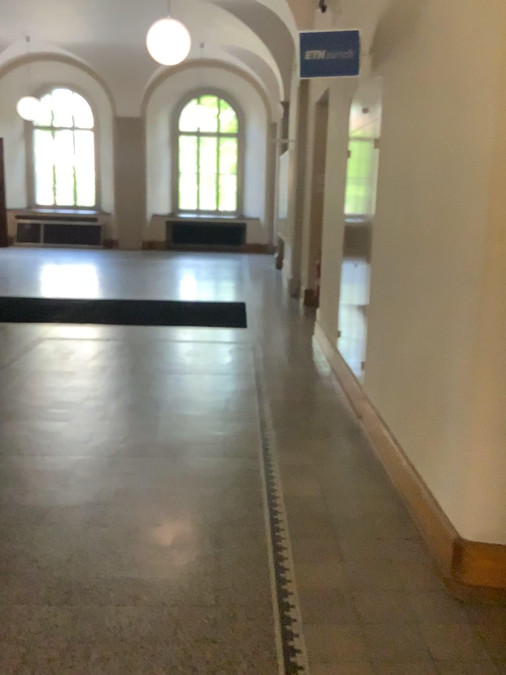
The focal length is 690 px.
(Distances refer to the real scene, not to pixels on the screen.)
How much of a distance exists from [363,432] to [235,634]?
2112 millimetres

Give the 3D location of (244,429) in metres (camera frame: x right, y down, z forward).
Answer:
(-0.05, 0.57, 4.33)

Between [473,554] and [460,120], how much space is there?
1.63 metres

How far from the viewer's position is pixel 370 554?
287 cm

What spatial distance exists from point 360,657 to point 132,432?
7.50ft

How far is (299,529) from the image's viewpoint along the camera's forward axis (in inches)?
121

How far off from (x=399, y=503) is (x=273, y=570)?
882mm

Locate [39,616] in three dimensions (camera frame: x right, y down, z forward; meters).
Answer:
(-0.73, 0.96, 2.41)

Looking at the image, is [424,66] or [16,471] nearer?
[424,66]

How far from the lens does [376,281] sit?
429 cm

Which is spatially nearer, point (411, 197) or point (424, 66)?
point (424, 66)

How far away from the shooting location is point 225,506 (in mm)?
3274

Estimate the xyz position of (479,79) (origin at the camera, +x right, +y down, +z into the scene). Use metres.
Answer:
(0.80, -0.91, 2.41)

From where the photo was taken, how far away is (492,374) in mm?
2451

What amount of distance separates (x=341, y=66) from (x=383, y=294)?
167cm

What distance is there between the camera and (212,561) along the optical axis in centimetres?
279

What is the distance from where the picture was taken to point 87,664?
2.18 meters

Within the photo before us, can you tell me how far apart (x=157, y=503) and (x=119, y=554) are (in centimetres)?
49

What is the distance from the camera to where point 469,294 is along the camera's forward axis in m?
2.47

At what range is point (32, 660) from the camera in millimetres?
2197
